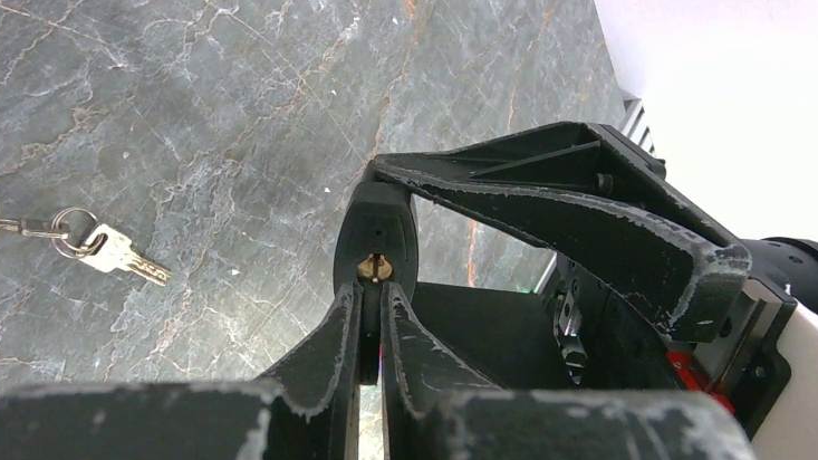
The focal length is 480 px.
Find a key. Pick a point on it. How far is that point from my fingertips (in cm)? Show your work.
Where the fingertips would meet: pixel (370, 293), depth ≈ 14.9 cm
Key: pixel (114, 256), depth ≈ 20.7 cm
Ahead = object depth − fingertip depth = 20.7 − 14.9 = 5.8 cm
Right of the fingertips ≈ -11.1 cm
Down from the fingertips ≈ -0.8 cm
Total distance = √(ahead² + right² + down²) = √(5.8² + (-11.1)² + (-0.8)²) = 12.5 cm
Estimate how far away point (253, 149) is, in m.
0.25
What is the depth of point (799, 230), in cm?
59.7
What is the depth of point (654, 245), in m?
0.10
